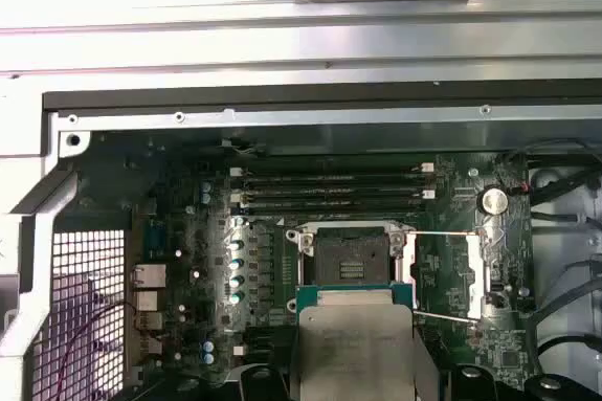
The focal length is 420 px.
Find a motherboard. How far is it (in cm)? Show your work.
Pixel: (241, 228)
Edge pixels: (135, 267), (531, 270)
Span in the image = sqrt((531 - 135)^2 + (270 - 267)^2) = 396 px
Actual span: about 30.2 cm
Distance from the camera = focal length * actual span / span in the image = 420 * 30.2 / 396 = 32.0 cm
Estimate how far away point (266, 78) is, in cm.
36.4
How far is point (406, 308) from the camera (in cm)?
15.7
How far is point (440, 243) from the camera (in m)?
0.33
